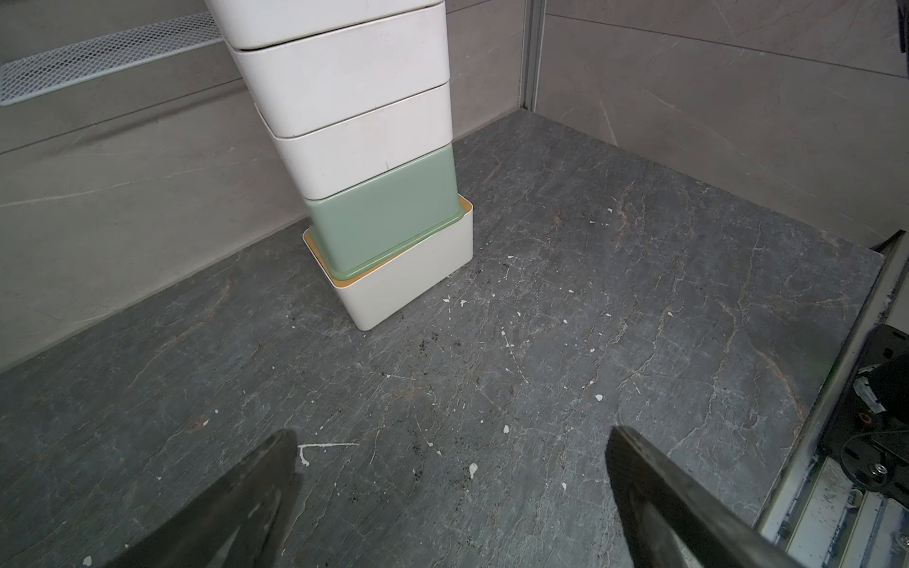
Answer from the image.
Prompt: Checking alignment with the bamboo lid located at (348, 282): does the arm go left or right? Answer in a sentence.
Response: Relative to the gripper, the bamboo lid located at (348, 282) is on the left.

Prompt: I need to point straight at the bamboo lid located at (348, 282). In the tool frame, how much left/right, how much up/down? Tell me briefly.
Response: Go 0.124m to the left and 0.091m down.

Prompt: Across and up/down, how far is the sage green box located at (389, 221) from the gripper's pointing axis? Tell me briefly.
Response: You'd move 0.075m to the left and 0.030m down.

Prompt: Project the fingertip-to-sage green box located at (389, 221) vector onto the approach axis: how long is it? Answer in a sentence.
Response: The axial distance from the jaws to the sage green box located at (389, 221) is 0.293m.

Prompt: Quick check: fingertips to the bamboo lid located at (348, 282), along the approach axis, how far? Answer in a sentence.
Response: Along the gripper's pointing direction, the bamboo lid located at (348, 282) lies ahead of the fingertips by 0.267m.

